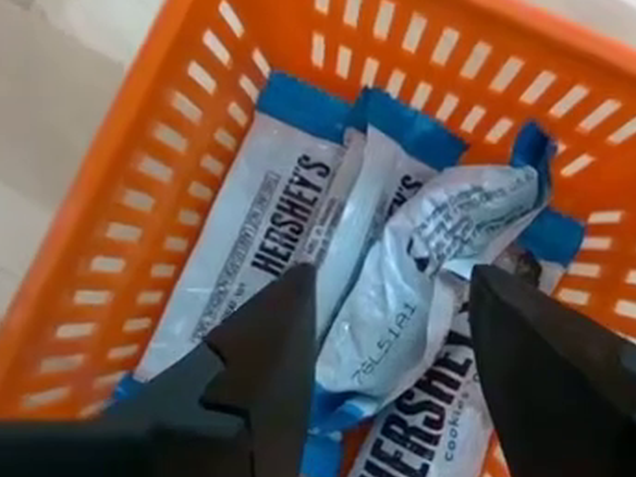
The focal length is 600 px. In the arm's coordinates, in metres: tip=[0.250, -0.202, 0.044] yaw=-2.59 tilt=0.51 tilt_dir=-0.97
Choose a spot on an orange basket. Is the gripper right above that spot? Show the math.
Orange basket: pixel (161, 128)
Where the gripper would land: (404, 295)
Offset right in the image ≈ -0.048 m
Offset up in the image ≈ 0.033 m
Image right, in the arm's axes = (cos(yaw), sin(yaw)) = (cos(-2.59), sin(-2.59)) = (-0.852, -0.524)
Image up, in the arm's axes = (-sin(yaw), cos(yaw)) = (0.524, -0.852)
Move = offset right * image right + offset up * image up = -0.048 * (-0.852, -0.524) + 0.033 * (0.524, -0.852) = (0.058, -0.003) m
Target = tip + move = (0.250, -0.202) + (0.058, -0.003) = (0.308, -0.205) m
Length of the move = sqrt(0.058^2 + (-0.003)^2) = 0.058 m
Lined up (within 0.02 m)? 0.058 >= 0.02, so no
